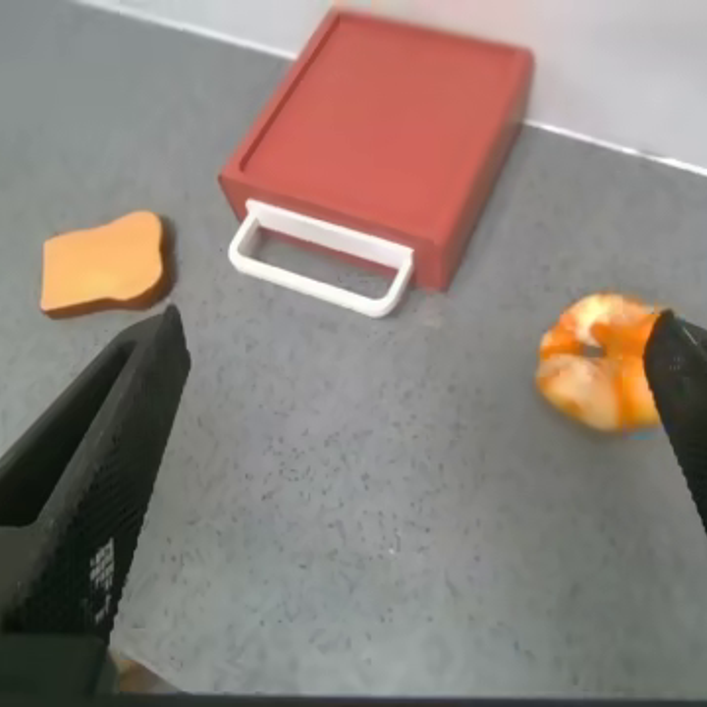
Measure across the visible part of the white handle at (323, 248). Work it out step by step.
Actual size: about 5.9 cm
Edge pixels: (309, 293), (332, 224)
Size in the image = sqrt((332 - 309)^2 + (293 - 224)^2) = 73 px
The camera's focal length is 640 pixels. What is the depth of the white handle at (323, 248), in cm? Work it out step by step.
Depth = focal length * actual size / size in the image = 640 * 5.9 / 73 = 51.7 cm
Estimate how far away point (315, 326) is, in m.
0.54
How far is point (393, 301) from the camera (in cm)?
49.2
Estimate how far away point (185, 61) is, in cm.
69.7
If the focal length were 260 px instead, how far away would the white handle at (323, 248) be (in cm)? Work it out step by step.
Depth = focal length * actual size / size in the image = 260 * 5.9 / 73 = 21.0 cm
